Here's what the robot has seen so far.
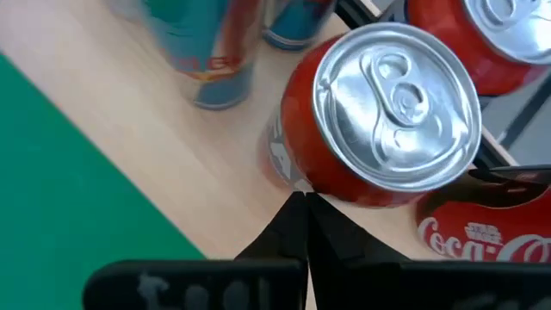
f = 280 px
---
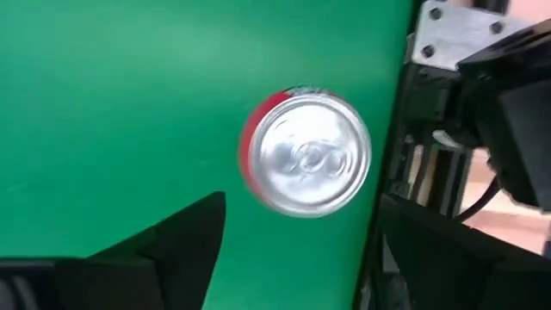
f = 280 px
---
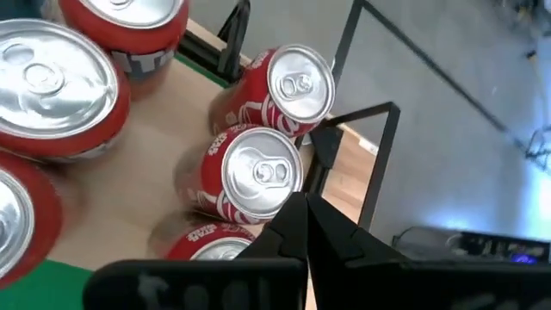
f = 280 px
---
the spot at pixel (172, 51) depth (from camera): 172mm.
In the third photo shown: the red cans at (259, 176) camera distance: 161mm.
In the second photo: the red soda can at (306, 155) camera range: 122mm.
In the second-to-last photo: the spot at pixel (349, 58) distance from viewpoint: 231mm.
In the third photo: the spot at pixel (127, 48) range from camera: 141mm.
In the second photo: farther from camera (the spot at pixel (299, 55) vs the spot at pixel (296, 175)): The spot at pixel (299, 55).
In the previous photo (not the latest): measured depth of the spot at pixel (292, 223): 246mm.
